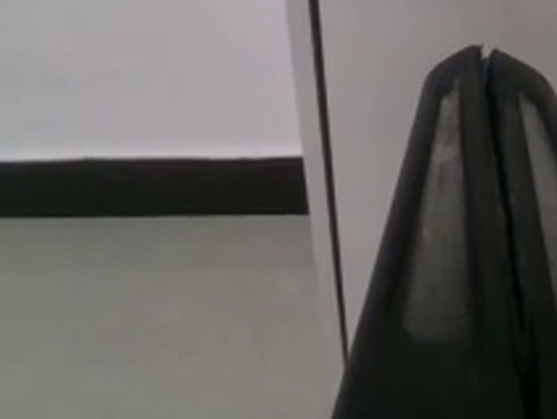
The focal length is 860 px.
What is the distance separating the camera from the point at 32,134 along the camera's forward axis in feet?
2.460

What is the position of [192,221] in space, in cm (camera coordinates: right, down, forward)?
(-7.4, 0.8, 79.6)

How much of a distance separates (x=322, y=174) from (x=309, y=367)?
354 mm

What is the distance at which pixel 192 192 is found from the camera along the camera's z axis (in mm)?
773

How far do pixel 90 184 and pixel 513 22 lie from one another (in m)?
0.534

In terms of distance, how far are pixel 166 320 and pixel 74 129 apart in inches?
6.85

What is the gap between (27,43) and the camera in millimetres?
680

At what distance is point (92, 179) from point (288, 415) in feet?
0.872

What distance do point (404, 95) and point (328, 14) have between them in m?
0.048

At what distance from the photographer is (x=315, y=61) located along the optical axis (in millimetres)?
320

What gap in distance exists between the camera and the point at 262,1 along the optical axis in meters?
0.632

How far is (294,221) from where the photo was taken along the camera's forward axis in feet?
2.558

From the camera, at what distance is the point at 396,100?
33.6cm

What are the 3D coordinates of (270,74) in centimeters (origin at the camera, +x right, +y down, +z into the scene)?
(-0.5, -10.6, 68.0)

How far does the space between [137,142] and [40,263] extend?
0.137 metres

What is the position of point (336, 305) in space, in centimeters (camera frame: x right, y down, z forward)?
(2.9, 4.6, 43.5)

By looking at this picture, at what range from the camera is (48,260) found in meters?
0.789

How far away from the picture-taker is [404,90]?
332mm
